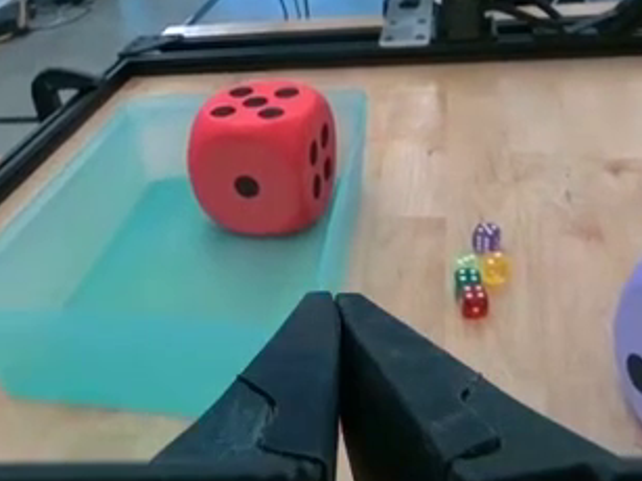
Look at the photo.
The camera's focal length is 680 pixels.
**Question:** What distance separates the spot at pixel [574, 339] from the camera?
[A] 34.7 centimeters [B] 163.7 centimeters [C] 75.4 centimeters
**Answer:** A

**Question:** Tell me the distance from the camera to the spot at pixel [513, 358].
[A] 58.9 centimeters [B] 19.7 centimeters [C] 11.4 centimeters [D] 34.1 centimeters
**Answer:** D

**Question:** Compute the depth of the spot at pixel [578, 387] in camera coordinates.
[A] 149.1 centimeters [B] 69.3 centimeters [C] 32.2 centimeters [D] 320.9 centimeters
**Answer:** C

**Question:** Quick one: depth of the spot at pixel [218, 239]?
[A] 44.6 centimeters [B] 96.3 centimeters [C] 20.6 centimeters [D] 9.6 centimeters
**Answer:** A

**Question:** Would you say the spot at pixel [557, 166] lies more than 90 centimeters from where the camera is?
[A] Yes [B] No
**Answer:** B

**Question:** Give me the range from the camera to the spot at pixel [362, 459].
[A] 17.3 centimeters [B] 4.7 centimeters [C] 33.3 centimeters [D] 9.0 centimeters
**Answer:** D

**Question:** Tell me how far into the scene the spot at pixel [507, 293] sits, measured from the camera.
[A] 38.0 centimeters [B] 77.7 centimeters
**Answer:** A

